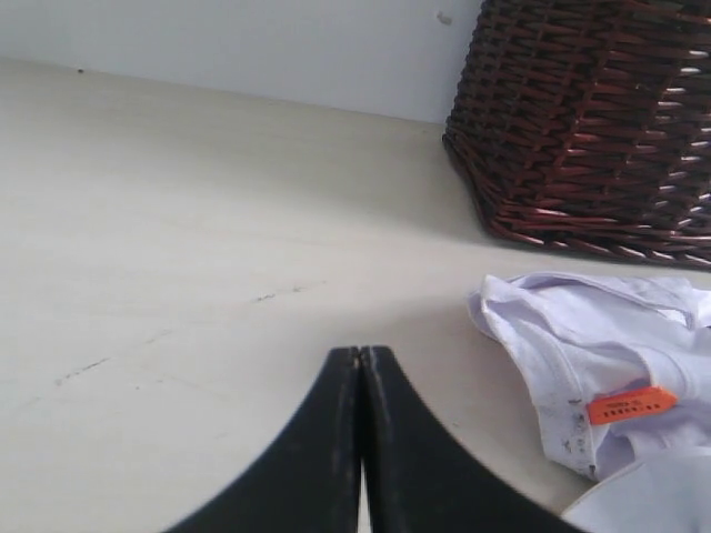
Q1. Find the depth of the surface at (271, 271). Tell me briefly.
A1. 40.7 centimetres.

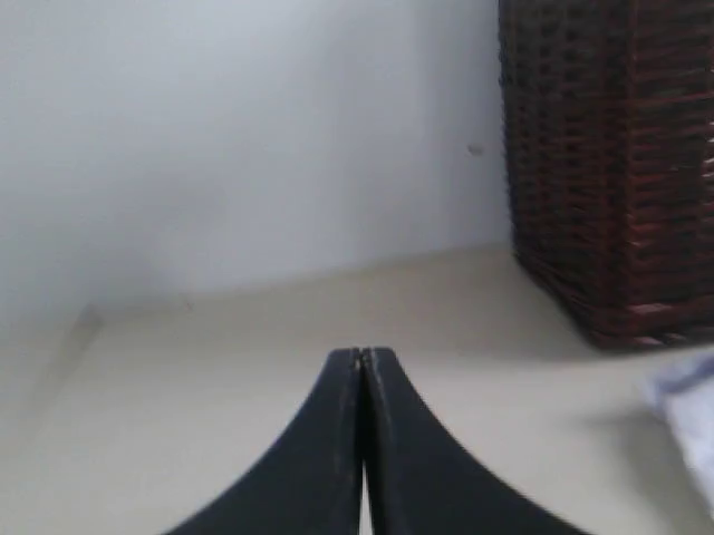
Q2. Find the depth of the surface at (248, 42). Tell me briefly.
A2. 61.2 centimetres.

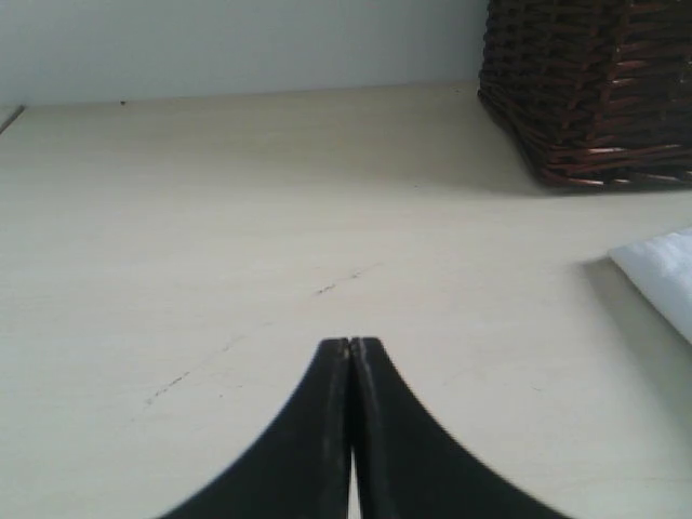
Q3. Find the depth of the surface at (490, 188). Tell me briefly.
A3. 48.1 centimetres.

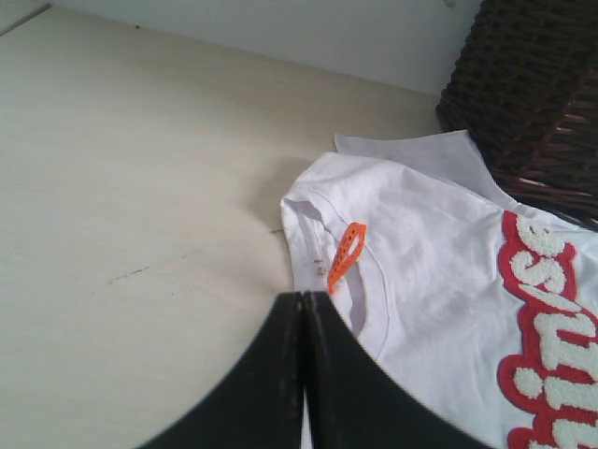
Q4. Find the depth of the surface at (479, 407). Tell me briefly.
A4. 28.8 centimetres.

